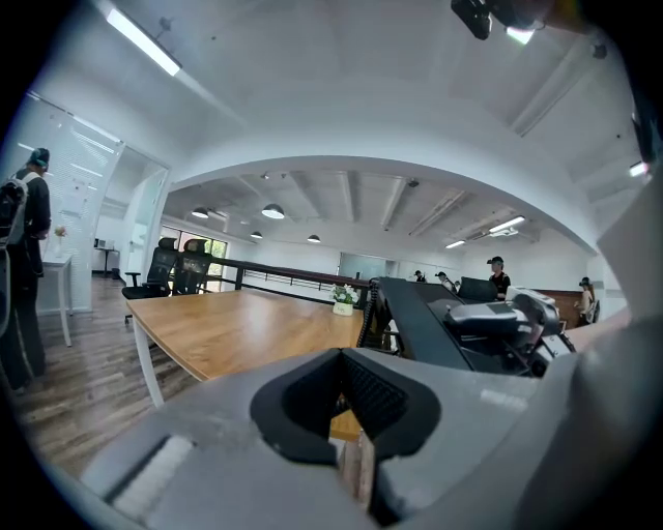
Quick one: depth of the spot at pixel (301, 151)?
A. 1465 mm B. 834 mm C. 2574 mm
A.
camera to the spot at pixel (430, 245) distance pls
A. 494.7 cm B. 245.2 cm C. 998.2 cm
A.
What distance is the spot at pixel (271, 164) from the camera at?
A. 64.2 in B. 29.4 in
A.
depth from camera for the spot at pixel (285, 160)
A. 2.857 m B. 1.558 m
B.
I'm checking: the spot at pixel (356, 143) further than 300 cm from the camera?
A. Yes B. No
B.
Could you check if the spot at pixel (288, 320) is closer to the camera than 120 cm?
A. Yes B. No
A.
